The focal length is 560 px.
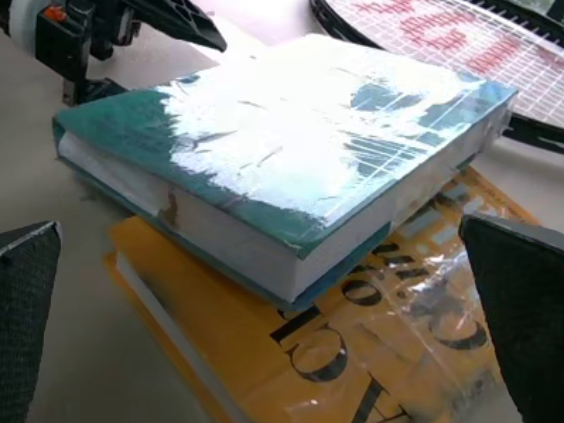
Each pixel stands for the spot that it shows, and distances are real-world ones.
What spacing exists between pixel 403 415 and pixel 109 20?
0.244 m

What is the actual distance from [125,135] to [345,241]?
10.6cm

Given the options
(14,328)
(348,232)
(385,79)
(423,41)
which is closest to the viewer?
(14,328)

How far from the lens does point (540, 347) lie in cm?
8.4

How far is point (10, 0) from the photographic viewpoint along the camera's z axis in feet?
0.941

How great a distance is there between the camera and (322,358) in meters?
0.226

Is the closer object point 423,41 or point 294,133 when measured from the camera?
point 294,133

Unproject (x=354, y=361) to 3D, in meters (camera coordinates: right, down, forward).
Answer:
(0.028, 0.058, 0.228)

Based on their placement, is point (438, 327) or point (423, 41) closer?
point (438, 327)

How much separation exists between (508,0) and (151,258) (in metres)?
0.470

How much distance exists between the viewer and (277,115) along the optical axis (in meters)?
0.271

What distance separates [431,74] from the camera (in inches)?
13.28

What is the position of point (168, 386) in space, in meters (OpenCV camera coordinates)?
(-0.045, 0.069, 0.221)

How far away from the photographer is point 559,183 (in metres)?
0.410

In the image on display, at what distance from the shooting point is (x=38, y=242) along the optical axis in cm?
8.8

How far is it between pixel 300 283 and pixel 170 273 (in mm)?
67

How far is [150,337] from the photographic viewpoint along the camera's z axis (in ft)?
0.772

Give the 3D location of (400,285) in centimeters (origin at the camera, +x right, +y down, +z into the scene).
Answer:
(5.3, 3.3, 26.6)

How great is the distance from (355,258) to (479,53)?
0.339 m

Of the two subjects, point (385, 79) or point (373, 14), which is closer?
point (385, 79)

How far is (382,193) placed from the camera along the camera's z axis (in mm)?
225

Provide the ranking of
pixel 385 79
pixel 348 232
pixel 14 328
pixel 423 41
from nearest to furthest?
pixel 14 328 < pixel 348 232 < pixel 385 79 < pixel 423 41

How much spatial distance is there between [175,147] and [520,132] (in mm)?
274
